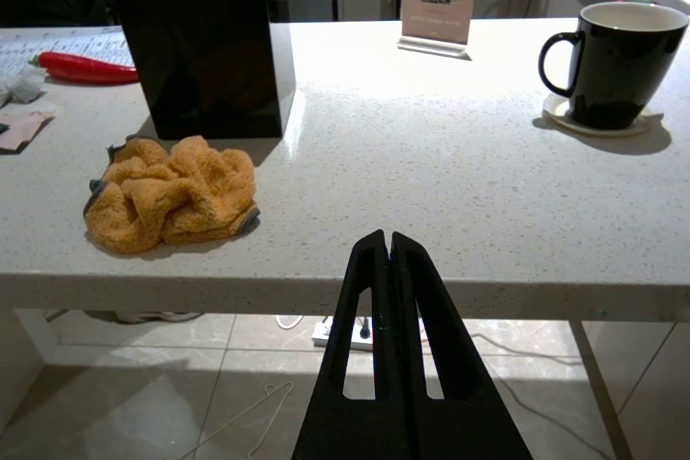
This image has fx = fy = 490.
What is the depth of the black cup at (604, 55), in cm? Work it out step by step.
Physical size ≈ 10.5 cm
Edges: (559, 33), (660, 82)
Apparent size = √((660 - 559)² + (82 - 33)²) = 112 px
Distance from the camera = focal length × physical size / apparent size = 490 × 10.5 / 112 = 45.9 cm
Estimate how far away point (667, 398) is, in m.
1.043
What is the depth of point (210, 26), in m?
0.421
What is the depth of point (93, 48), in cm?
73.4
